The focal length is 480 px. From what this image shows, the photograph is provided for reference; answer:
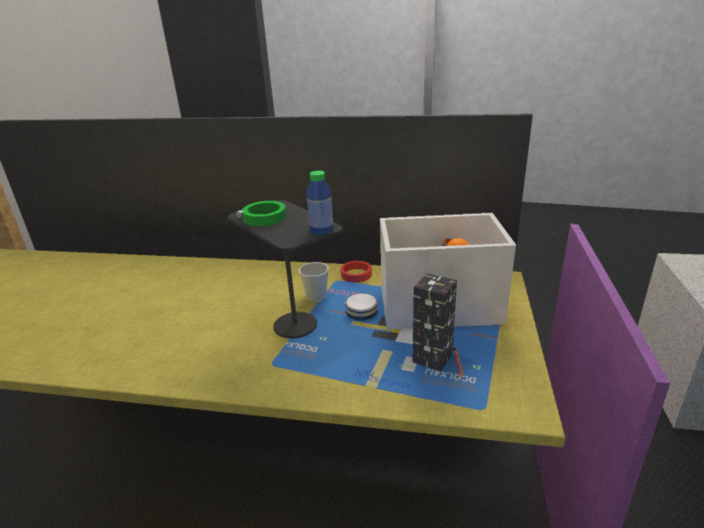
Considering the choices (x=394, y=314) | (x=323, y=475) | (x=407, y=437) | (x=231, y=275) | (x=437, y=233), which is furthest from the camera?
(x=407, y=437)

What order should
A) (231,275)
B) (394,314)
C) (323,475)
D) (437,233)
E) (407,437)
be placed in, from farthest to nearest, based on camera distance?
(407,437) > (323,475) > (231,275) > (437,233) > (394,314)

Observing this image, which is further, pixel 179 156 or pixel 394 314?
pixel 179 156

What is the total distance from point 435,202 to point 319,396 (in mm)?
840

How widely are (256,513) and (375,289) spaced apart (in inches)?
32.04

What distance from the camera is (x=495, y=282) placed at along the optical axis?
45.59 inches

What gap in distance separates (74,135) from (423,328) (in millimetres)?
1474

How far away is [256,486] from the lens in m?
1.613

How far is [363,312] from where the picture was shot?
124.2cm

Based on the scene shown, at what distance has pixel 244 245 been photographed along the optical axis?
71.84 inches

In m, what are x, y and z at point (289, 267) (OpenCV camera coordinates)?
(-0.152, 0.010, 1.165)

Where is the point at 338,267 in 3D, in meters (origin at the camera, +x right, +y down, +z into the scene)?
(-0.043, 0.010, 1.531)

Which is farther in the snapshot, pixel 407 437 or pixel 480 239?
pixel 407 437

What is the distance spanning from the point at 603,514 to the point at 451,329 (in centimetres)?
49.1

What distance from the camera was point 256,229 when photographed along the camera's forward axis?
3.548ft

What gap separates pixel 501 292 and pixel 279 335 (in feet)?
1.824

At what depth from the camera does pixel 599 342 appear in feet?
3.542

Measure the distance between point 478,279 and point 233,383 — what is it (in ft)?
2.010

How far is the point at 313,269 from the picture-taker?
1376mm

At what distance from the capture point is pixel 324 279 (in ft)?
4.336

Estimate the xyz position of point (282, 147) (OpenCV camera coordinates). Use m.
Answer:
(-0.234, -0.390, 1.618)

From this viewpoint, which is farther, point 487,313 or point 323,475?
point 323,475

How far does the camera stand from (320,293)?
4.394 feet
